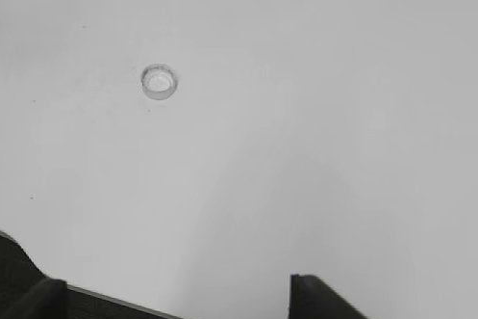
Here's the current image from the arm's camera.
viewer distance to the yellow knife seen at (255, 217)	not visible
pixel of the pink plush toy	not visible
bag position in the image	not in view
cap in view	yes
